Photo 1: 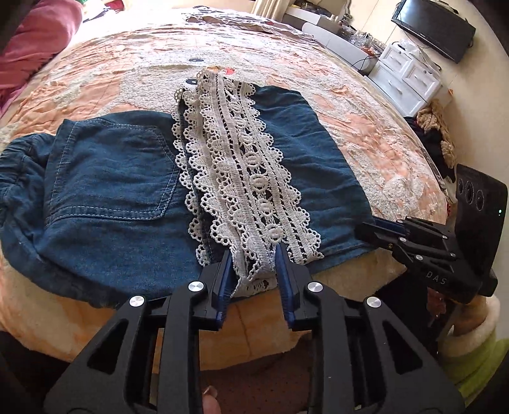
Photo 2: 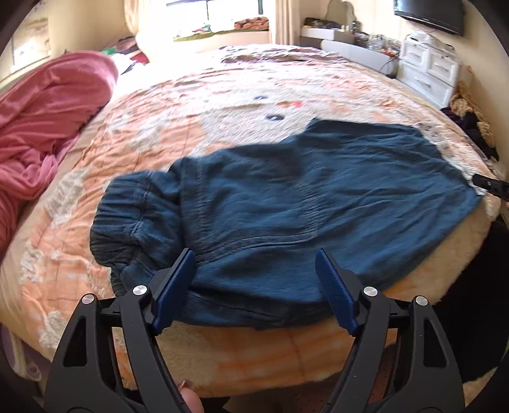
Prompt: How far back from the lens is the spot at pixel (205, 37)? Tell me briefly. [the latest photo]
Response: 1918 millimetres.

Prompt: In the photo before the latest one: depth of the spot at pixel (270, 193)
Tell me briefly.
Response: 144 millimetres from the camera.

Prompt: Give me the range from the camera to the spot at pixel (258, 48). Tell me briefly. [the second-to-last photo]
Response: About 437 millimetres.

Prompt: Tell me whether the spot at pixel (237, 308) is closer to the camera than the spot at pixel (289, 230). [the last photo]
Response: Yes

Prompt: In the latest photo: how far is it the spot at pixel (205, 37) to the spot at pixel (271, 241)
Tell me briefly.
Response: Somewhere around 2998 millimetres.

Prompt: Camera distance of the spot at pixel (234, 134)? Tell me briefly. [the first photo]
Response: About 152 millimetres from the camera.

